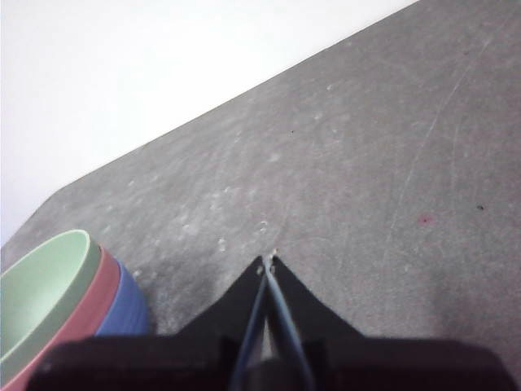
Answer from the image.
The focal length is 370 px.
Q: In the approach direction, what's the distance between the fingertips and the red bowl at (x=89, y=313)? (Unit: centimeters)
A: 9.6 cm.
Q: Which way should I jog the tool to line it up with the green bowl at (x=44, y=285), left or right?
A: Left.
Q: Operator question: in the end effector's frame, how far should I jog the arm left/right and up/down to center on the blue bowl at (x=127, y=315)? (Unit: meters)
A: Left by 0.104 m, then down by 0.111 m.
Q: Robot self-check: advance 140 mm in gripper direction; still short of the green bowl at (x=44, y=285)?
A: Yes.
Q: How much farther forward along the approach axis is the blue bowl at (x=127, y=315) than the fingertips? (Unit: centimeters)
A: 11.9 cm.
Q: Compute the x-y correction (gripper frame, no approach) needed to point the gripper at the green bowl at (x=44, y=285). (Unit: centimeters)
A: Left by 20.7 cm, then down by 13.0 cm.
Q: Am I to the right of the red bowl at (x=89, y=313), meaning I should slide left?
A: Yes.
